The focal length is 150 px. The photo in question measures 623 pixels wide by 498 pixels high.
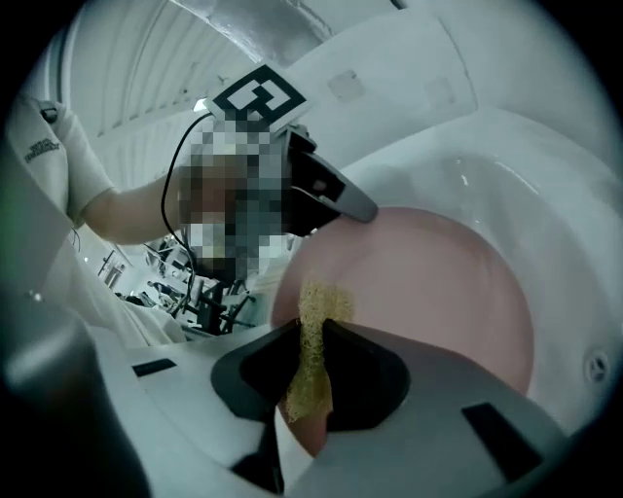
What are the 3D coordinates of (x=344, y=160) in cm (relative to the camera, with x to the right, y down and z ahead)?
(7.3, -20.4, 30.9)

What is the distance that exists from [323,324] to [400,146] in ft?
0.95

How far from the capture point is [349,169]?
257 mm

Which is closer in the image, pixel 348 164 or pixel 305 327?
pixel 305 327

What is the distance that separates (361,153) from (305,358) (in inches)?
14.72

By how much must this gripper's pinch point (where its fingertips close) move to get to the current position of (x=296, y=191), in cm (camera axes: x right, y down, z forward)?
(-0.8, -10.4, 2.2)

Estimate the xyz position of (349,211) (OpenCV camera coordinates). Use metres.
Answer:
(0.037, -0.036, 0.141)

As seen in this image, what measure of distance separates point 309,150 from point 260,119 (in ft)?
0.15

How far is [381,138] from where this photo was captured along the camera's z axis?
0.26m

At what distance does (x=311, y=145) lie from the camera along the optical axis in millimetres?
103

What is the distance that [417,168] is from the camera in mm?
167

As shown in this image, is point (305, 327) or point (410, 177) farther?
point (410, 177)

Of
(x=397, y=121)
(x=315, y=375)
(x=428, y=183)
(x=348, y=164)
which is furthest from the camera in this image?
(x=348, y=164)

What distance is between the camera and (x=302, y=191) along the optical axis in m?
0.13

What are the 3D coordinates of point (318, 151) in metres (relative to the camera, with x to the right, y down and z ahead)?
(0.014, -0.221, 0.302)

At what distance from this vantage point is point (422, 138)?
0.18 m

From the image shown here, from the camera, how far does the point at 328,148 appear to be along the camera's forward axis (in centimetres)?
29.4

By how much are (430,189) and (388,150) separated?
4.15 inches

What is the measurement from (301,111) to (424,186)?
0.19 metres

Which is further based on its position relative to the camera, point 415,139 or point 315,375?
point 415,139

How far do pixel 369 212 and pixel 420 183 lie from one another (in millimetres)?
106

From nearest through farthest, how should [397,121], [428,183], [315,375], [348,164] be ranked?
1. [315,375]
2. [428,183]
3. [397,121]
4. [348,164]

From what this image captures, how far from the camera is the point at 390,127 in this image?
235mm

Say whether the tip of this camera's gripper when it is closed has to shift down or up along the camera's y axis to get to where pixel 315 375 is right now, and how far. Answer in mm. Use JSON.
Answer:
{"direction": "down", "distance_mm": 46}

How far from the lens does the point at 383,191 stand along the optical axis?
0.20 metres

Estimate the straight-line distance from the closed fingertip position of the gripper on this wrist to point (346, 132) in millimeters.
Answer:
345

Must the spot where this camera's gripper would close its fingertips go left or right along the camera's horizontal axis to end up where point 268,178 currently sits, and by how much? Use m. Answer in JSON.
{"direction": "left", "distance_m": 0.024}
